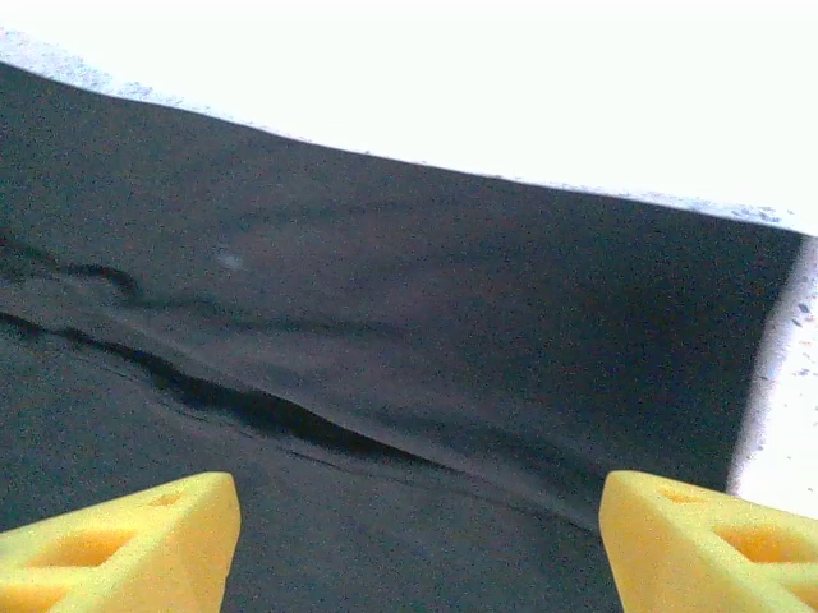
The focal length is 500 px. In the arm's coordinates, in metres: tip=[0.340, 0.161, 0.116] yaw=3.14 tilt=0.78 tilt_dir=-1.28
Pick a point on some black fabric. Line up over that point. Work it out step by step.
Black fabric: at (418, 356)
Spot straight below the gripper: (492, 475)
Offset right in the picture ≈ -0.027 m
Offset up in the picture ≈ 0.047 m
Picture right, in the arm's axes = (cos(yaw), sin(yaw)) = (cos(3.14), sin(3.14)) = (-1.000, 0.002)
Picture up, in the arm's axes = (-sin(yaw), cos(yaw)) = (-0.002, -1.000)
Move = offset right × picture right + offset up × picture up = -0.027 × (-1.000, 0.002) + 0.047 × (-0.002, -1.000) = (0.027, -0.047) m
Target = tip + move = (0.340, 0.161) + (0.027, -0.047) = (0.367, 0.114) m
Length of the move = √(0.027² + (-0.047)²) = 0.054 m
Already lined up (within 0.02 m)? 0.054 ≥ 0.02, so no
